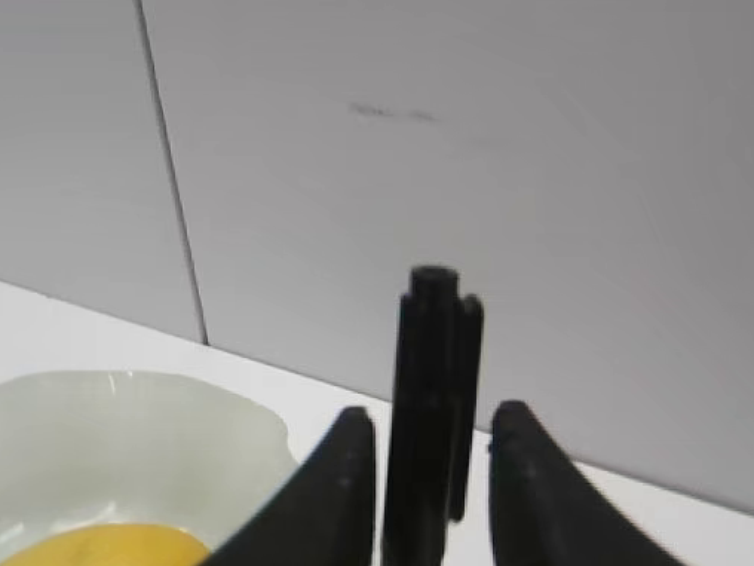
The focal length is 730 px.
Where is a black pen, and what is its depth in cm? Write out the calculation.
Pixel: (438, 324)
Opposite edges: (387, 479), (464, 486)
Size in the image = sqrt((464 - 387)**2 + (486 - 479)**2) = 77 px
Physical size ~ 1.2 cm
Depth = focal length * physical size / size in the image = 730 * 1.2 / 77 = 11.4 cm
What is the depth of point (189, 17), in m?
0.331
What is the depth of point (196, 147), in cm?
36.8
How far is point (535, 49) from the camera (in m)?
0.274
